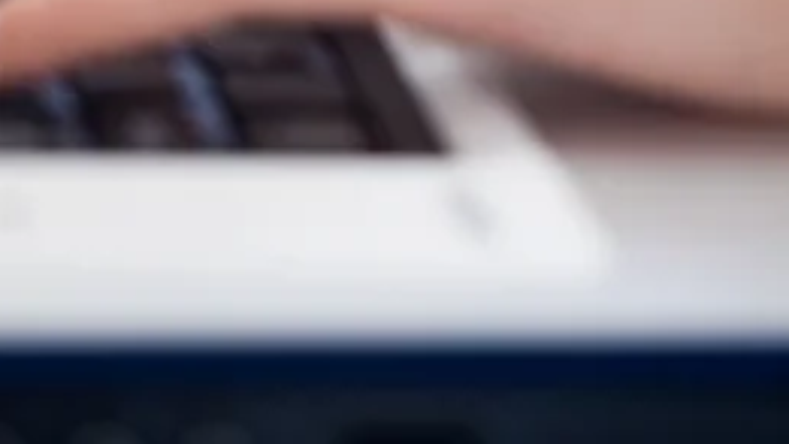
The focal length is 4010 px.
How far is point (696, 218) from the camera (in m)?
0.50
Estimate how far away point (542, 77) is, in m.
0.54
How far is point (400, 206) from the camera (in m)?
0.50
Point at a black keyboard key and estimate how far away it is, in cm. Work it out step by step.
Location: (267, 49)
Endpoints: (194, 49), (334, 55)
Span in the image = sqrt((334 - 194)^2 + (55 - 49)^2) = 140 px
Actual span ≈ 1.9 cm
Distance = focal length * actual span / span in the image = 4010 * 1.9 / 140 = 54.4 cm
